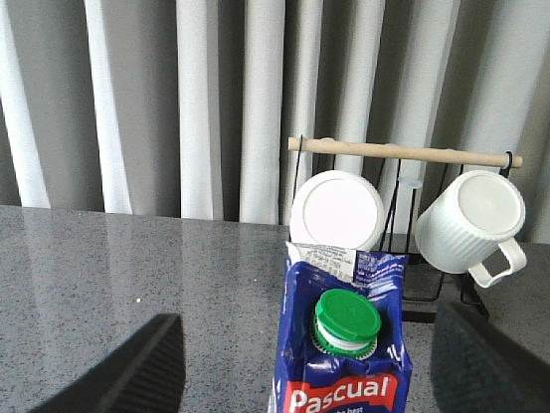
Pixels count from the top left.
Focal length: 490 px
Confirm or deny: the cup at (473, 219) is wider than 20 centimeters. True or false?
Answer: false
